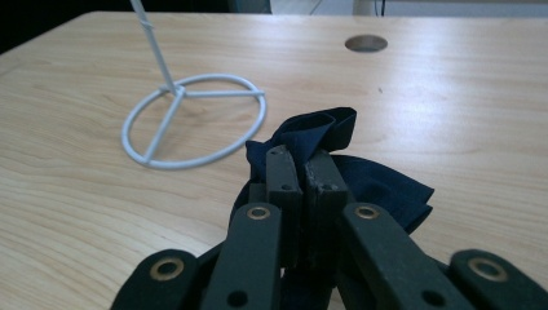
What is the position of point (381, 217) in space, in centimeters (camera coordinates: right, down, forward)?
(2.7, 1.5, 6.9)

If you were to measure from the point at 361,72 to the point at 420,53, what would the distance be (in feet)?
0.247

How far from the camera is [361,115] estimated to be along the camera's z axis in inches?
9.62

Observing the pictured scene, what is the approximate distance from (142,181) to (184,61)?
0.643 feet

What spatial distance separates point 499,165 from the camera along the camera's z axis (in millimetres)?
193

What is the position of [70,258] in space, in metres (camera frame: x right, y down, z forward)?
(-0.130, 0.067, 0.179)

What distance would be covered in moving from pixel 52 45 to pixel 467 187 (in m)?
0.588

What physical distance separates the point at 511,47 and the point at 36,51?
646 millimetres

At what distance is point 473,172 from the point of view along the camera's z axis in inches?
7.51

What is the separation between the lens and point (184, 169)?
0.223 m

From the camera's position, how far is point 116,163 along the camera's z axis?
23.7 cm

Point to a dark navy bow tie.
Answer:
(380, 187)

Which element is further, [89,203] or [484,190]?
[89,203]

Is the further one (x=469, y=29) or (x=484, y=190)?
(x=469, y=29)

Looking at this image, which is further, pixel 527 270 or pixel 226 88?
pixel 226 88

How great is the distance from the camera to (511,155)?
197mm

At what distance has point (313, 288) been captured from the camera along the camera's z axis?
0.087 m

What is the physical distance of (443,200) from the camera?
179 mm
